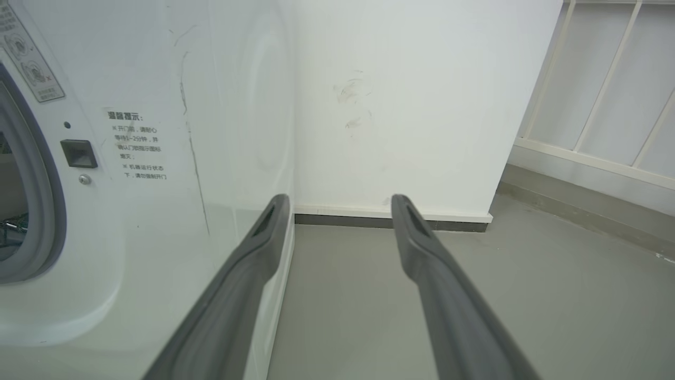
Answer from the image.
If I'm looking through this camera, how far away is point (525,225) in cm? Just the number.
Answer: 102.5
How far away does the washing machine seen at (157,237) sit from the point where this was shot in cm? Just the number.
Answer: 21.0
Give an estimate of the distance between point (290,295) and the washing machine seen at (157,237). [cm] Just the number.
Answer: 53.5
